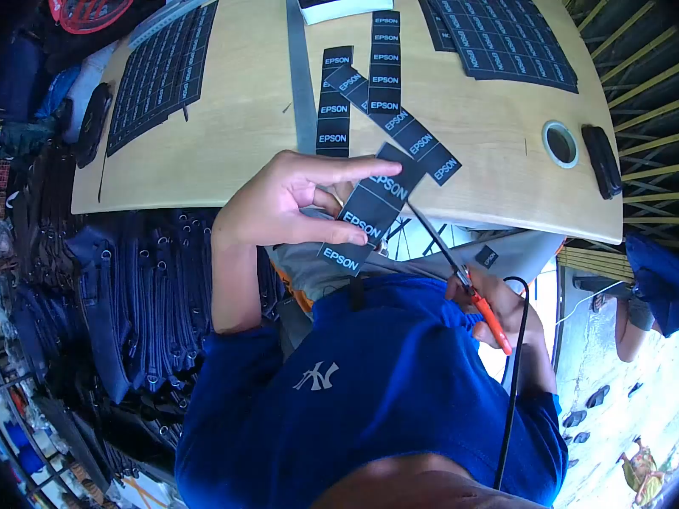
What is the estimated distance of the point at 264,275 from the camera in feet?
2.93

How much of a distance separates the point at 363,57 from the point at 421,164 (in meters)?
0.17

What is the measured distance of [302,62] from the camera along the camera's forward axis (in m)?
0.28

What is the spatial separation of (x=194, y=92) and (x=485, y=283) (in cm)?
49.0

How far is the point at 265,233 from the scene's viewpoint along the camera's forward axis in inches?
7.61

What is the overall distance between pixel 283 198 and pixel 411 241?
85.8 cm

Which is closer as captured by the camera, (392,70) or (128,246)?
(392,70)

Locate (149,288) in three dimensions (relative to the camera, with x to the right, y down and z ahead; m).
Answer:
(-0.447, 0.078, 0.489)

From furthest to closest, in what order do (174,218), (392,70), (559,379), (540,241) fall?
(559,379), (174,218), (540,241), (392,70)

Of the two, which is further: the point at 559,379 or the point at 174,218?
the point at 559,379

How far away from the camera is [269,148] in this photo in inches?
11.75

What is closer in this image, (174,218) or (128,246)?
(128,246)

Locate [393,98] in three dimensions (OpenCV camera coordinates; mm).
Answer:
(63, -188, 268)

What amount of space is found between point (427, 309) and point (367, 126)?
32.4 cm

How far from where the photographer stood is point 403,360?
0.848 ft

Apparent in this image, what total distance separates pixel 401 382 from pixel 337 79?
35.3cm

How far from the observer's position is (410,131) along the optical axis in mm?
268

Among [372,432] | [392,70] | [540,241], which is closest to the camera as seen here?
[372,432]

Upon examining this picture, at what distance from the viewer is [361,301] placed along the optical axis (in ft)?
1.57

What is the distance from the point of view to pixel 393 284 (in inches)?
19.42

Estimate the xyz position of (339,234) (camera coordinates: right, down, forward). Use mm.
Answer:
(0, -16, 202)

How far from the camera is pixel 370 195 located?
0.643ft

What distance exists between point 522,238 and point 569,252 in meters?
0.65
